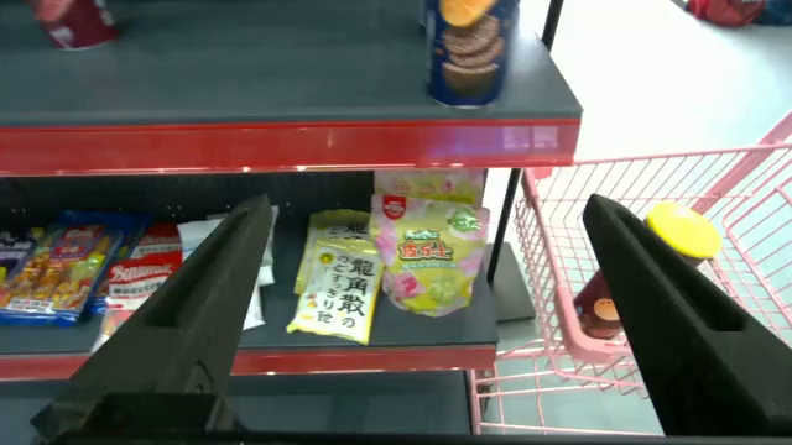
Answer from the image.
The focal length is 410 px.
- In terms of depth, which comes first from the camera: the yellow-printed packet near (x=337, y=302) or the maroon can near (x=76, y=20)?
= maroon can
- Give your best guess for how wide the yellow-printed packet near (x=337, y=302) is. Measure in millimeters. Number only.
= 120
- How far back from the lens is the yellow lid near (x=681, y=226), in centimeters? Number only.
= 39.8
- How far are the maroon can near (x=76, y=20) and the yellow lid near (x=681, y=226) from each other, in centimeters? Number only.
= 64.4
